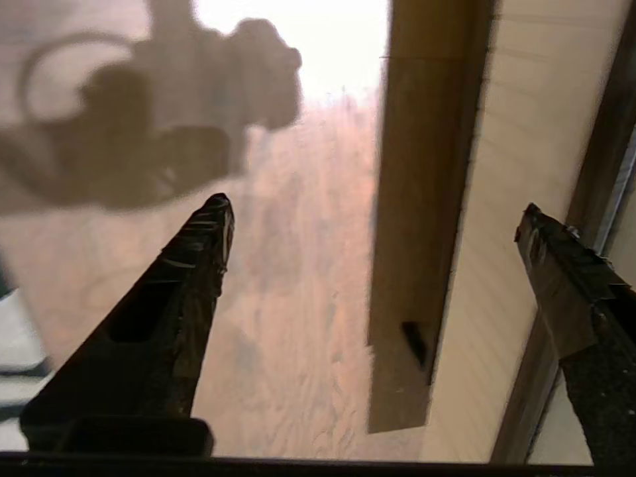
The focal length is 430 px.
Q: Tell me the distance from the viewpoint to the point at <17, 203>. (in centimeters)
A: 42.3 centimeters
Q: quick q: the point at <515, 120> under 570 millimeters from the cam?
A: yes
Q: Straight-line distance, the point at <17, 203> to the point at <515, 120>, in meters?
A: 0.445 meters
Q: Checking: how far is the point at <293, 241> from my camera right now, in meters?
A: 0.492 meters
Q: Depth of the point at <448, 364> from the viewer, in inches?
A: 16.6 inches
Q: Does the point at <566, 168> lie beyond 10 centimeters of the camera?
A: yes
